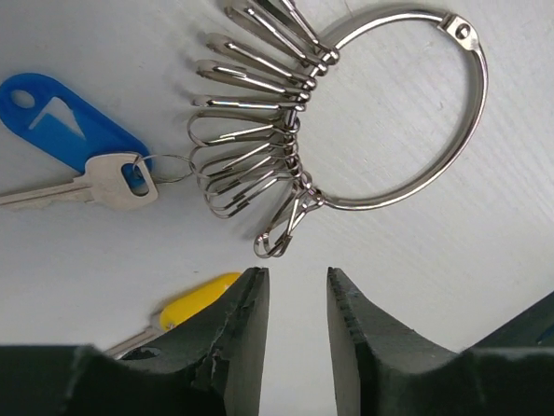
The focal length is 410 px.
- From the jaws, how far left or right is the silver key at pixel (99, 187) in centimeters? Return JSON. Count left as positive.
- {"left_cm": 7.1}
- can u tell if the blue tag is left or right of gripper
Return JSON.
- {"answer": "left"}
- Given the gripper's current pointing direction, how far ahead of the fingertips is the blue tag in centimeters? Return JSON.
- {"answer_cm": 2.4}
